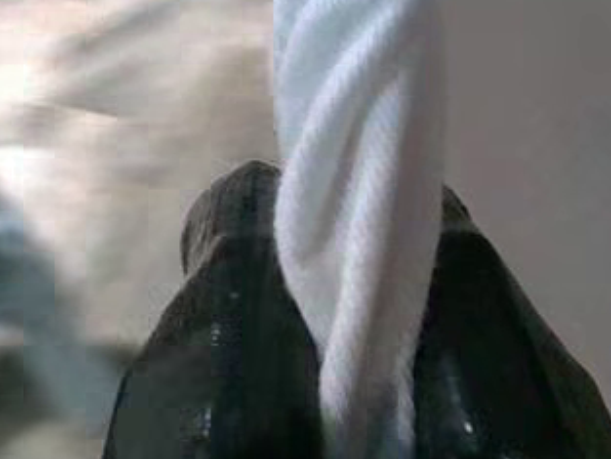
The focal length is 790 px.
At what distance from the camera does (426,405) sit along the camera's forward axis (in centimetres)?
6.0

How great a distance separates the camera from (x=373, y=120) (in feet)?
0.201

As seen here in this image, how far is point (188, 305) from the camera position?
6.5 cm

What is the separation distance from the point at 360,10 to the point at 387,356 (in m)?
0.027

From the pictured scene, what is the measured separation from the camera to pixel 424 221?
2.47 inches

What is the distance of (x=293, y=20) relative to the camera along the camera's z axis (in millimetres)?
67

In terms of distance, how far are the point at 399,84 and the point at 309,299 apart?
0.018 metres

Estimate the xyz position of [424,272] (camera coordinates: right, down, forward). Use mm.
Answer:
(9, 3, 63)

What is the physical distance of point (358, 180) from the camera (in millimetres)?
62

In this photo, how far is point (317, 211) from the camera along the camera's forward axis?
0.206 feet

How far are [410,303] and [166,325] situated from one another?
0.78 inches

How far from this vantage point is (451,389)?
0.193 ft

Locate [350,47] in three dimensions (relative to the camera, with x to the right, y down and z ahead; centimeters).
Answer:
(0.4, -1.4, 6.3)

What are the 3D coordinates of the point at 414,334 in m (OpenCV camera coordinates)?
(0.008, 0.008, 0.062)

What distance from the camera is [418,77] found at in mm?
62

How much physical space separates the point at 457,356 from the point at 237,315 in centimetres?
1.7
